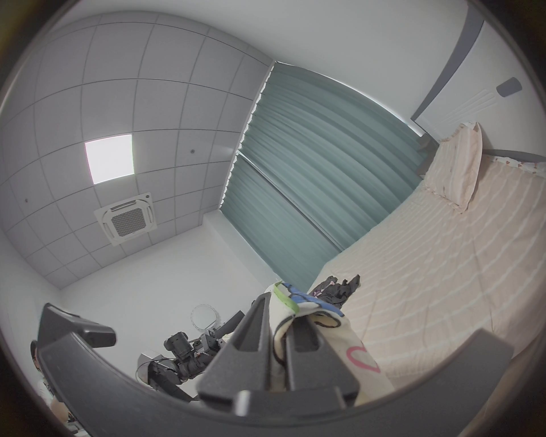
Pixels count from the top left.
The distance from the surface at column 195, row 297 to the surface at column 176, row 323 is 0.61 m.
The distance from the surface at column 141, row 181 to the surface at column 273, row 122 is 2.14 m.
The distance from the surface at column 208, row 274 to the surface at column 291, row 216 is 2.07 m.
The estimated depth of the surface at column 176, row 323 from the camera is 1.93 m.
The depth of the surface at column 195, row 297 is 2.39 m.
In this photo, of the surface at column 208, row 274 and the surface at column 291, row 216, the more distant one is the surface at column 208, row 274.
